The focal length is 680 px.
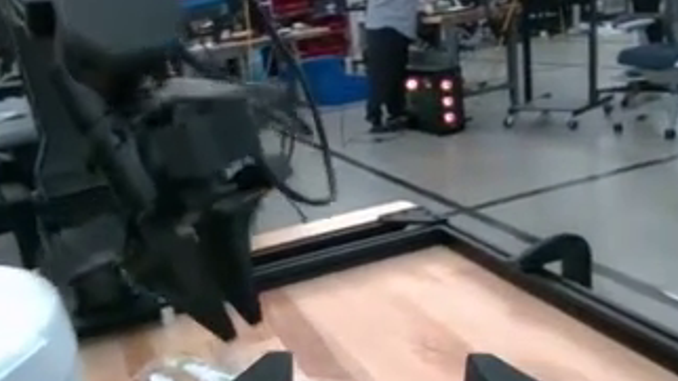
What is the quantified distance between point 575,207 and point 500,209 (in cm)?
35.9

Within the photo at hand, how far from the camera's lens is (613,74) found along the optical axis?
5.230 m

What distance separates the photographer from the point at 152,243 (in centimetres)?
40.6

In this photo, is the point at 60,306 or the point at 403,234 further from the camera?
the point at 403,234

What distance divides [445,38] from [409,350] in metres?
5.118

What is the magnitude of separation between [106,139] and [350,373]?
25.4 cm

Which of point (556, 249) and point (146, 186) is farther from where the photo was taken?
point (556, 249)

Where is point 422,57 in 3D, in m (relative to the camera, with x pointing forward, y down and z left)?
(5.356, -0.991, -0.625)

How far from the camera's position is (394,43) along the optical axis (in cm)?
520.1

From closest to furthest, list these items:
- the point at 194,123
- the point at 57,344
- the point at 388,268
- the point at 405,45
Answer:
the point at 57,344 → the point at 194,123 → the point at 388,268 → the point at 405,45

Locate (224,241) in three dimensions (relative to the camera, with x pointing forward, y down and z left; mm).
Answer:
(436, 33, 74)

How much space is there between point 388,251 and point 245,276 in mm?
328

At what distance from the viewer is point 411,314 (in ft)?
1.991

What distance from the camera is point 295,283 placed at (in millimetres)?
706

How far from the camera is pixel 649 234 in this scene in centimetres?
294.6

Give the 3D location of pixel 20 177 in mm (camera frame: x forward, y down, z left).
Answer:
(1033, -19, 488)

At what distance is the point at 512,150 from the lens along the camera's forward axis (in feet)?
14.766

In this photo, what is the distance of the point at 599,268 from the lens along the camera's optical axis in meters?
2.691

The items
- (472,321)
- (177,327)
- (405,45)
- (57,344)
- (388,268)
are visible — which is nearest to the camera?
(57,344)

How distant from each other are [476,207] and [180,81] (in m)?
3.253

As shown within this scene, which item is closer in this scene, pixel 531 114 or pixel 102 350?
pixel 102 350

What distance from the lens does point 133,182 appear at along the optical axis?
0.407 m

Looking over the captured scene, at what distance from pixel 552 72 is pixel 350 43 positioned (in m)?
1.694
